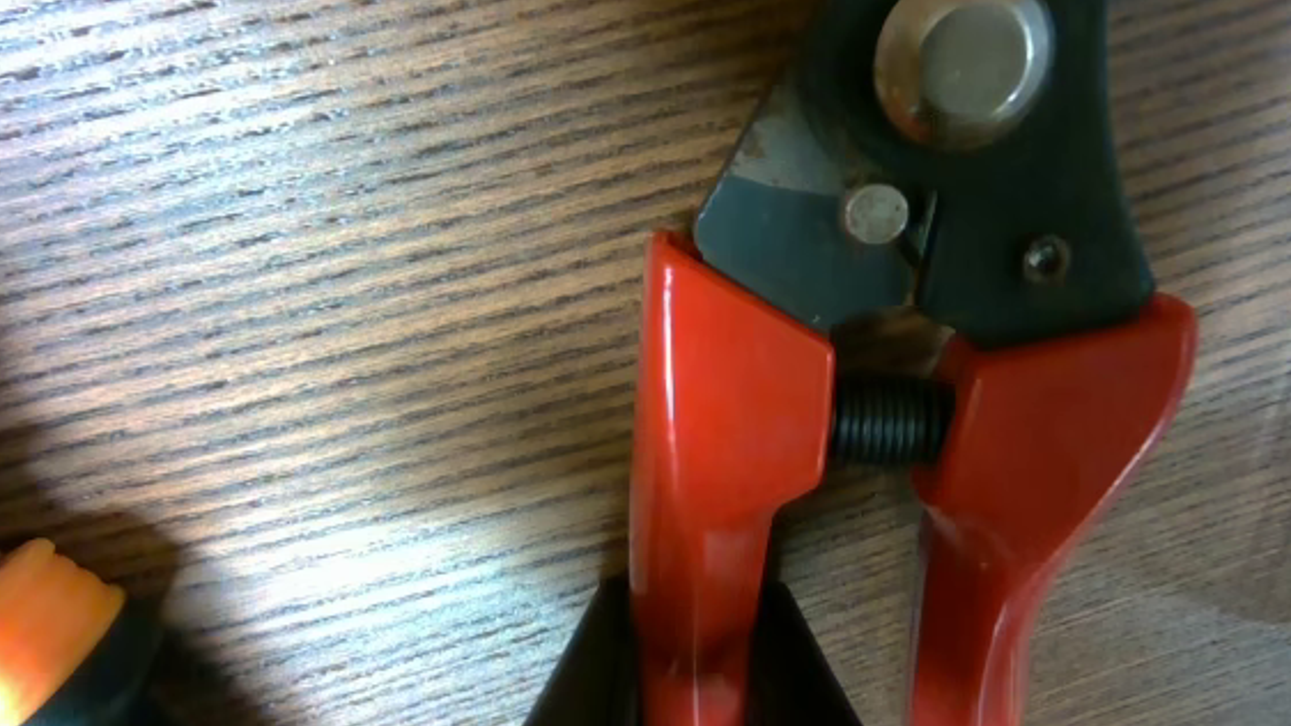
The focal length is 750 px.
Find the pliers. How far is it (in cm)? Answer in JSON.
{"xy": [915, 194], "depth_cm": 6.4}
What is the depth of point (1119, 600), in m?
0.11
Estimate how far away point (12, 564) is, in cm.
7.4
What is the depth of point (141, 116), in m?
0.07
